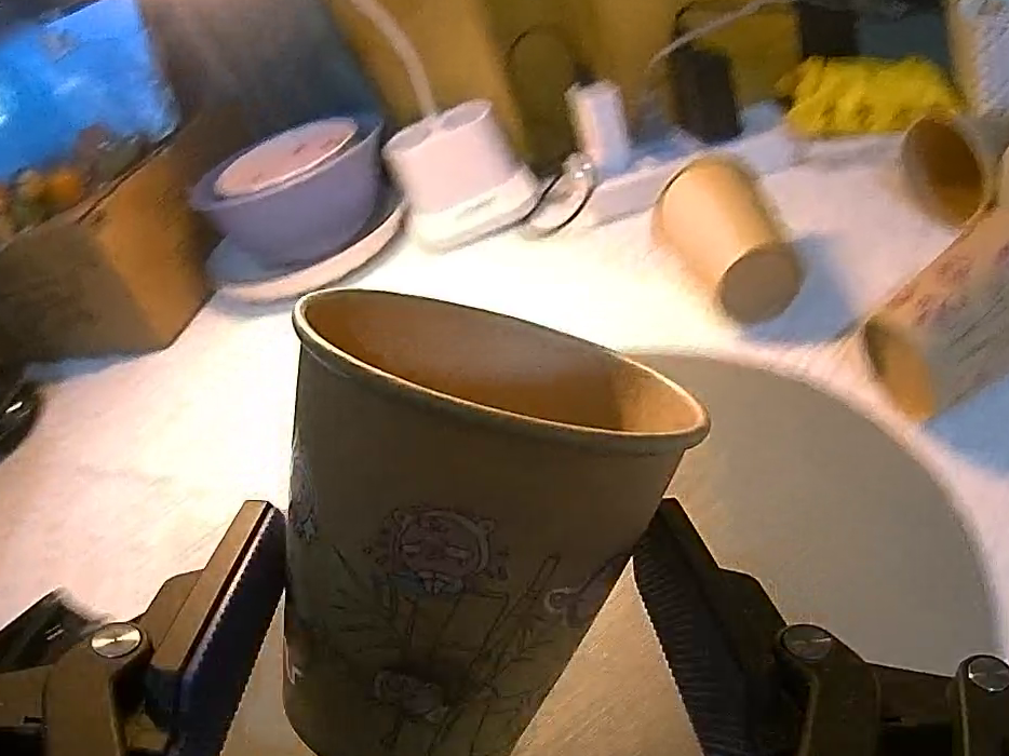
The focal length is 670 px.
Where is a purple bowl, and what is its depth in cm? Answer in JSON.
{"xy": [303, 219], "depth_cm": 49.3}
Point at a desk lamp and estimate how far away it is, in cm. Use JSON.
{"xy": [465, 185], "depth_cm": 52.8}
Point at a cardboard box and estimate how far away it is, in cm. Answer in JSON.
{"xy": [110, 278], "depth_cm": 47.0}
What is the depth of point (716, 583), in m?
0.089
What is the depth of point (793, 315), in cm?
32.9
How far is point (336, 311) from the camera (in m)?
0.122
